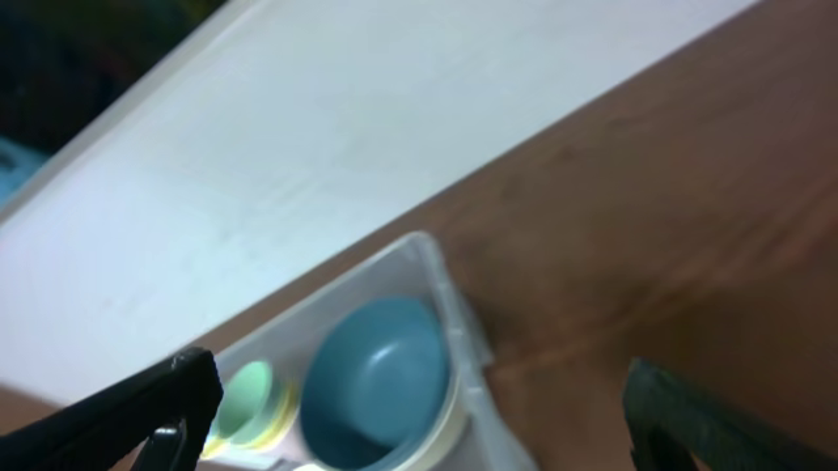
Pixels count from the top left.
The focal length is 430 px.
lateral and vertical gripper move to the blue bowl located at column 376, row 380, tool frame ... Left 4.4 cm / down 26.2 cm
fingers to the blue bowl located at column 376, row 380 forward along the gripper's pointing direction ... 27.8 cm
